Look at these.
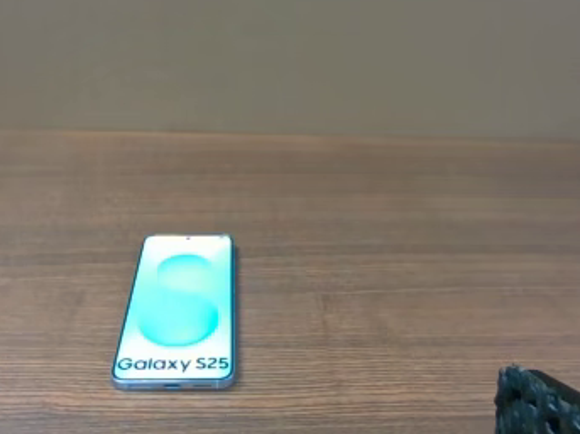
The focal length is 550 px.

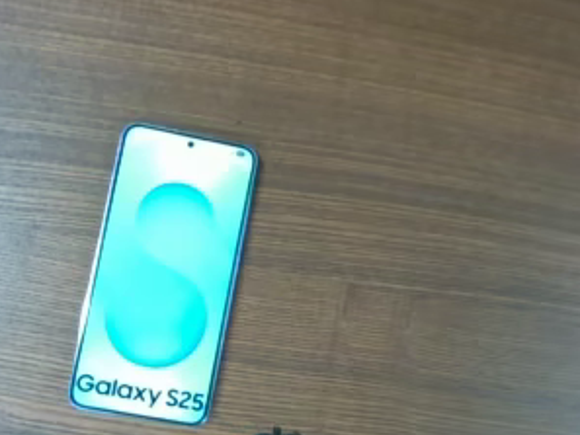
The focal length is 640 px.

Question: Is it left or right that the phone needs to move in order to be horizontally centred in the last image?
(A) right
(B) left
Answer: A

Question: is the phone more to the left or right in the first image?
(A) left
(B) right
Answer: A

